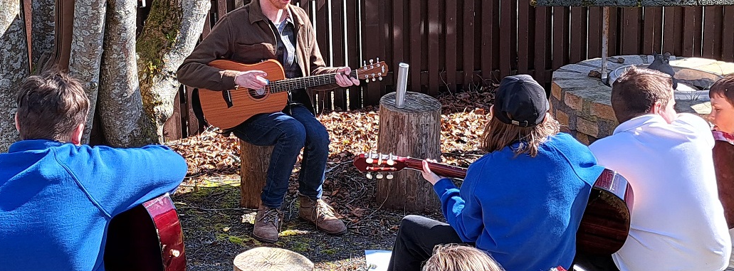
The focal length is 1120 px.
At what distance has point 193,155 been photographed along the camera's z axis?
27.1 ft

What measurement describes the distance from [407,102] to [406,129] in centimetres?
24

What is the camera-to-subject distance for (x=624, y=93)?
16.2ft

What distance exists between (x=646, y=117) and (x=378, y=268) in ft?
5.32

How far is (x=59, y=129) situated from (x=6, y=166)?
8.7 inches

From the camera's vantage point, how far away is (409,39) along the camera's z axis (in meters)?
9.74

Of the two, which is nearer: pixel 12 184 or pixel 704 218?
pixel 12 184

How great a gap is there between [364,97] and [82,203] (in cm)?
614

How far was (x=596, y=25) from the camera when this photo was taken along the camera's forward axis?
1005 centimetres

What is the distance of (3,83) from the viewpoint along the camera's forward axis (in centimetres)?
646

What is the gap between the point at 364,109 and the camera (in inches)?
382

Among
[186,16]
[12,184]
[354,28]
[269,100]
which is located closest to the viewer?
[12,184]

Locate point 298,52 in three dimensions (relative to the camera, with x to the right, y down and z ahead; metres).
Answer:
(-0.42, -0.51, 6.95)

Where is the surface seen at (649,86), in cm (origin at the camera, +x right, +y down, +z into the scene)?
(117, -20, 490)

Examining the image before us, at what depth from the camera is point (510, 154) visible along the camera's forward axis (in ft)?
14.7

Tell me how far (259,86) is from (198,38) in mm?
1767

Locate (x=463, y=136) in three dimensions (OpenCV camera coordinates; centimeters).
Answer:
(74, 1, 894)

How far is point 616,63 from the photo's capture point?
8.29m

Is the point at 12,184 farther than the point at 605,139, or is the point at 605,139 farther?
the point at 605,139

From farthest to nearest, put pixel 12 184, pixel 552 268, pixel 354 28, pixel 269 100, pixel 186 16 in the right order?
pixel 354 28
pixel 186 16
pixel 269 100
pixel 552 268
pixel 12 184

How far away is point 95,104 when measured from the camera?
7.33m

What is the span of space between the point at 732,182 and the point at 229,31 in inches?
120

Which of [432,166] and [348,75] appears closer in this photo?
[432,166]
